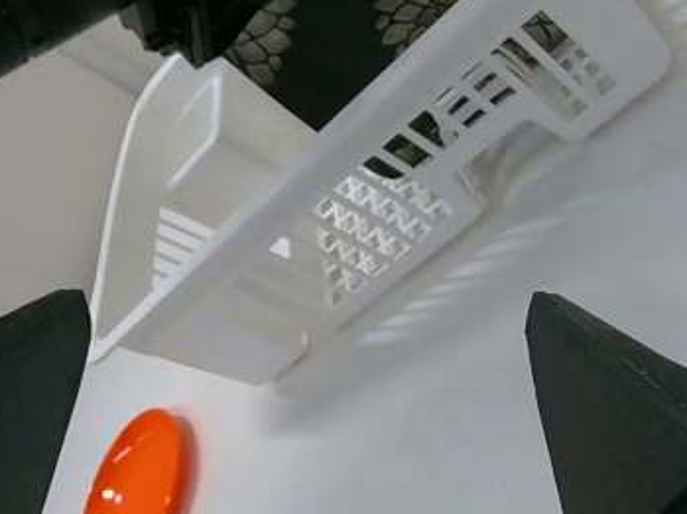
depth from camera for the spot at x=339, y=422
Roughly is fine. 53 centimeters
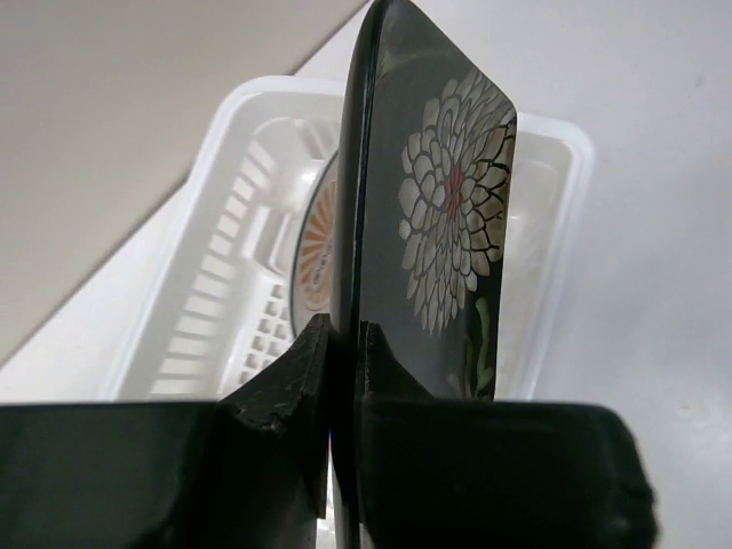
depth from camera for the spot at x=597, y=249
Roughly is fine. 45 centimeters
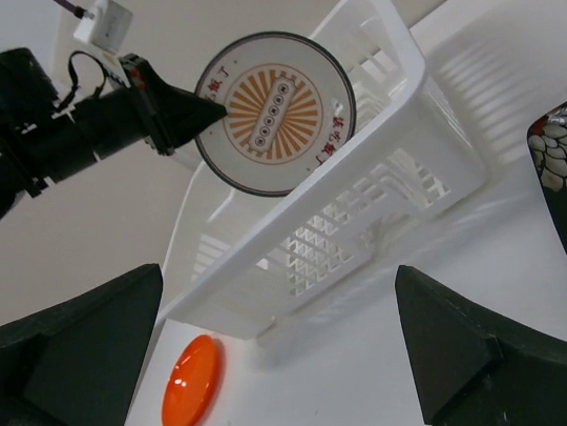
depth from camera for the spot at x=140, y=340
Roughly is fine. 13 centimeters
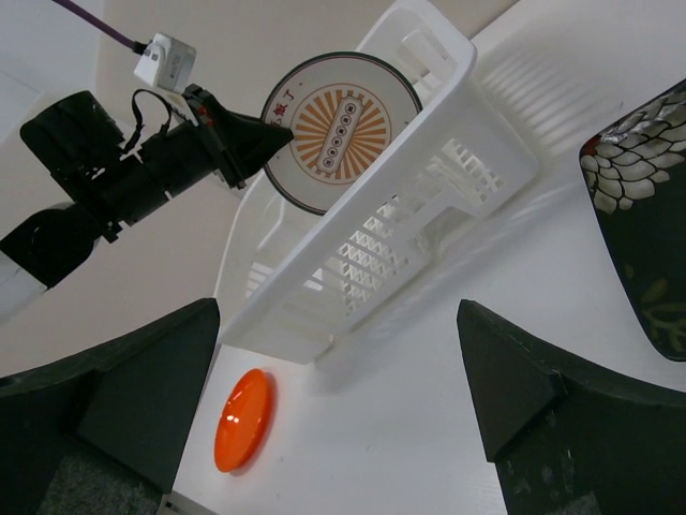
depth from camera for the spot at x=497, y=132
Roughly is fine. 36 centimeters
